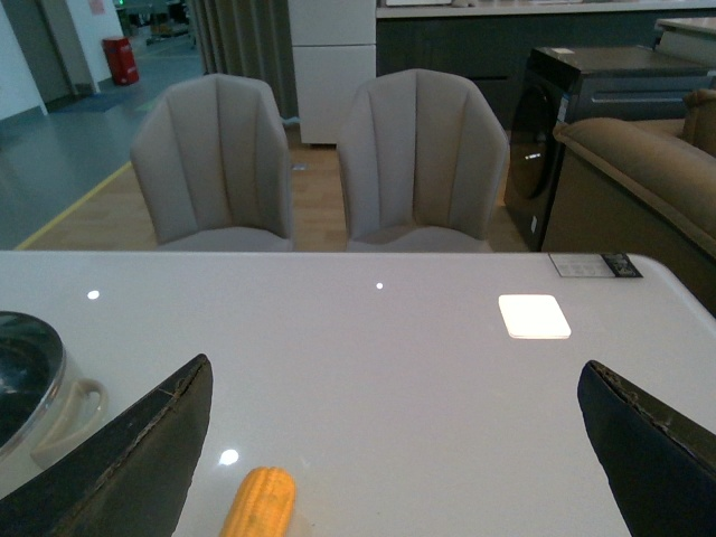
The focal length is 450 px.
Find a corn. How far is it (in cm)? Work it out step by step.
Pixel: (262, 508)
Edge pixels: (235, 497), (290, 515)
Size in the image = √((290 − 235)² + (515 − 497)²) = 58 px
True size ≈ 4.9 cm
Depth = focal length × true size / size in the image = 450 × 4.9 / 58 = 38.0 cm
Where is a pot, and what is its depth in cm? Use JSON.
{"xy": [53, 408], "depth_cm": 36.8}
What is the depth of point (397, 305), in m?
0.694
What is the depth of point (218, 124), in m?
1.222
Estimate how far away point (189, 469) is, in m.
0.089
